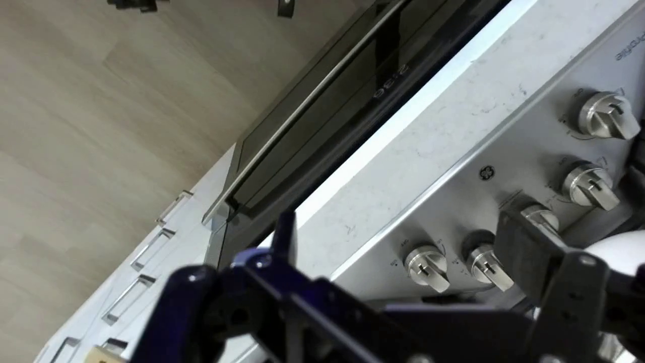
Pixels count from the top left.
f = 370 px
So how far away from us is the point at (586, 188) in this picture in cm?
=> 36.4
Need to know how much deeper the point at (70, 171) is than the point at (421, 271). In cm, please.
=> 87.4
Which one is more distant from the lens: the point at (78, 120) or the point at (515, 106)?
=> point at (78, 120)
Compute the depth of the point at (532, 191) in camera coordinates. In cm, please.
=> 39.9
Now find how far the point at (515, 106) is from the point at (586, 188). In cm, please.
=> 10.7
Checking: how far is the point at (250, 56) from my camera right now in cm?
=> 118.5
